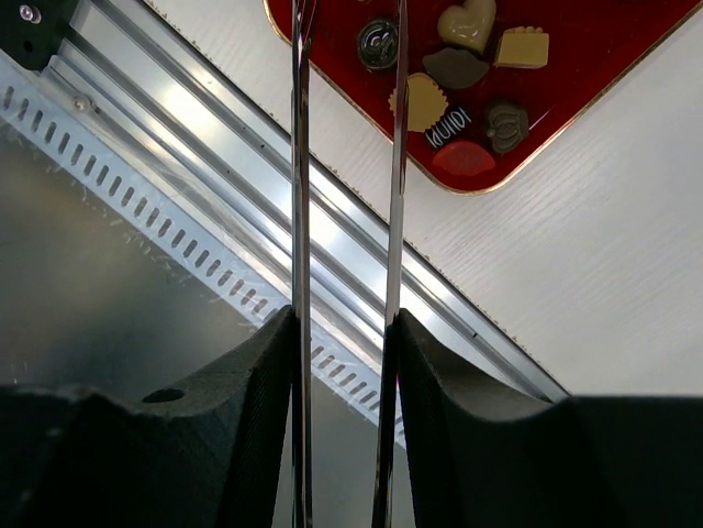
If you measured straight from the point at [623, 328] to the chocolate @ [467, 55] with a ruler, what would you get? Roughly is fine.
0.20 m
the chocolate @ [467, 55] vs the point at [665, 319], which is further away
the point at [665, 319]
distance the point at [665, 319] and the point at [9, 259]
Roughly is fine.
0.49 m
Calculate the distance from the point at [554, 202] to the point at [291, 371]. Roughly is fine.
0.20 m
Need depth of the point at [291, 371] from the camera. Roughly is fine.
0.12 m
Seen from the camera, which is farther off, the point at [623, 328] or the point at [9, 259]?
the point at [9, 259]
From the point at [237, 107], how far is the point at [275, 476]? Roughly is fine.
0.23 m
